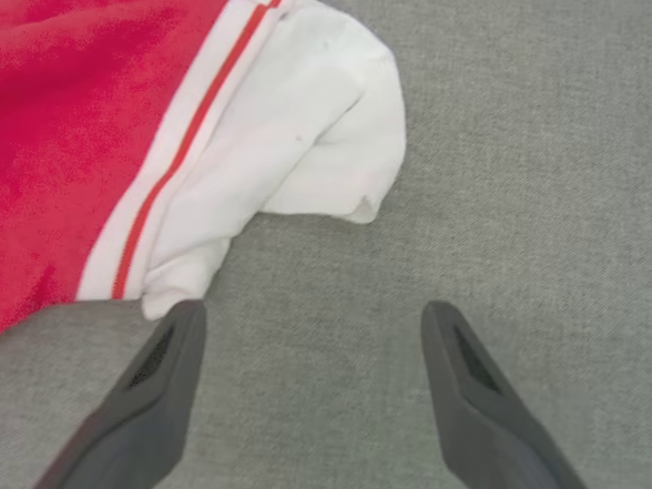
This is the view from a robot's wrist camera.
[request] Range to pixel (421,221)? Report lengths in inches. Reply in plain English.
[reply] Around 7.9 inches.
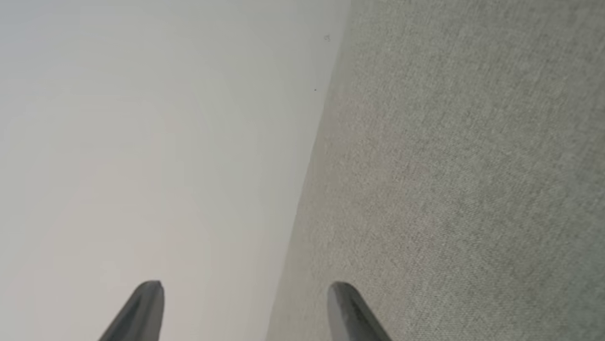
[request] Range to pixel (236,127)? Report lengths in inches. Reply in plain English.
[reply] Around 22.2 inches.
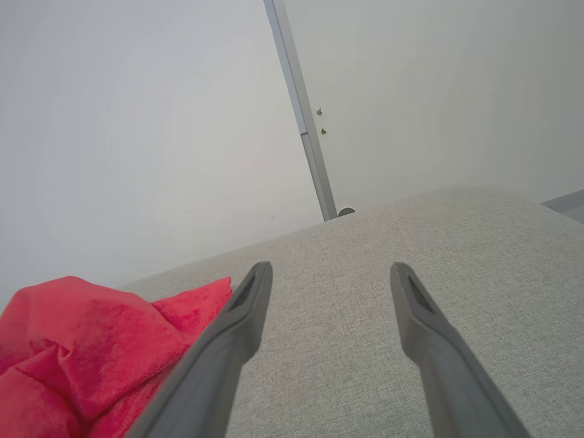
[request] Range to pixel (282,199)? Report lengths in inches. Reply in plain English.
[reply] Around 23.6 inches.
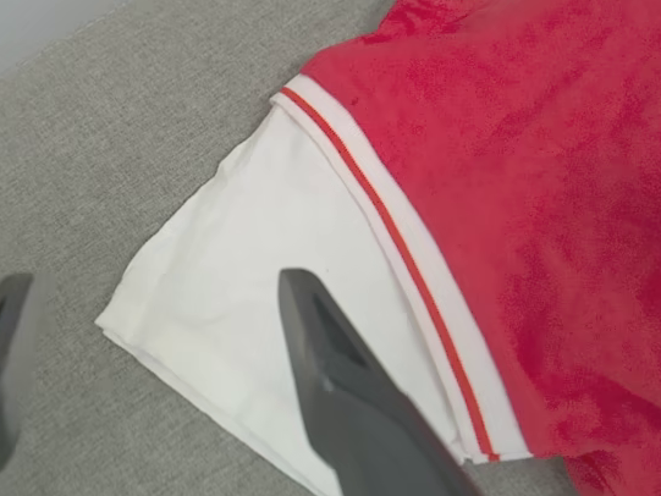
[request] Range to pixel (518,254)? Report lengths in inches. Reply in plain English.
[reply] Around 10.6 inches.
